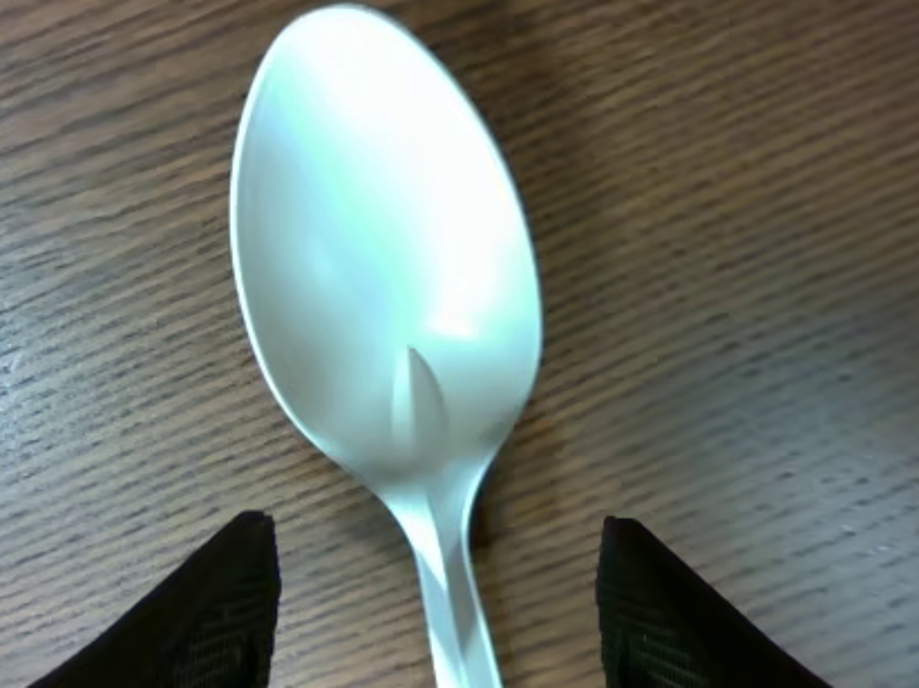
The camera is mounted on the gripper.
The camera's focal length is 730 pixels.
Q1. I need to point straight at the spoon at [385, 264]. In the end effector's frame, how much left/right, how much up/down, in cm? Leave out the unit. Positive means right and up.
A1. (-0.7, 3.3)

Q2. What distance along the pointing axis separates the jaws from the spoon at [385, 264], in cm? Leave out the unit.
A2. 1.6

